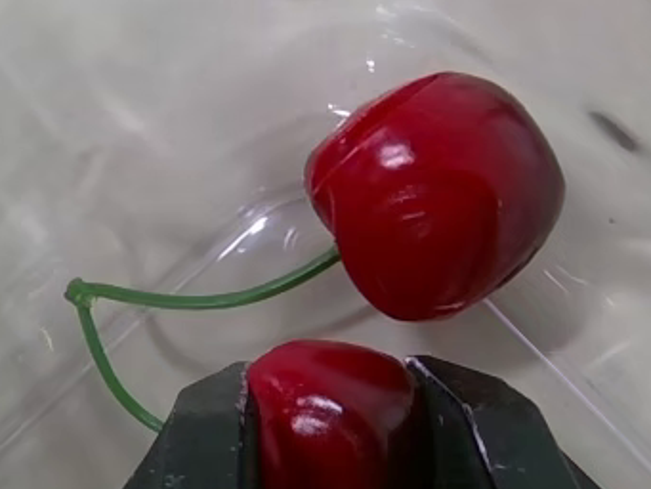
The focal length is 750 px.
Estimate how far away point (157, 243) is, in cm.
13.3
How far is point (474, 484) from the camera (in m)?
0.072
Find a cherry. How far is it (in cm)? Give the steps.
Location: (438, 188)
Edge pixels: (338, 248), (543, 136)
Span in the image = √((543 - 338)² + (248 - 136)²) = 234 px
Physical span ≈ 3.0 cm
Depth = focal length × physical span / span in the image = 750 × 3.0 / 234 = 9.6 cm
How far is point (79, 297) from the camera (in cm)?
13.4
